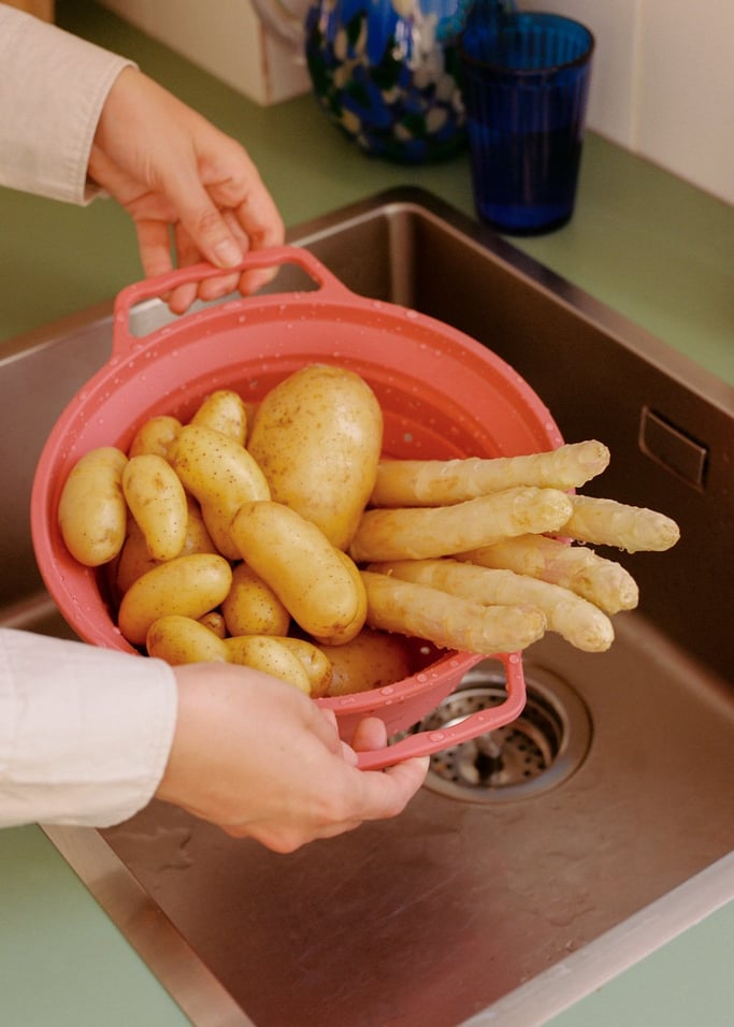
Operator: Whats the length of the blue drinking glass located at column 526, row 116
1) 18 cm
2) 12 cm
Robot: 2
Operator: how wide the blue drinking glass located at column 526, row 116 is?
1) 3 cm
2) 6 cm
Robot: 2
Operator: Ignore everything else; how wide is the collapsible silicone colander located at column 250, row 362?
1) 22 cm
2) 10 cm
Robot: 1
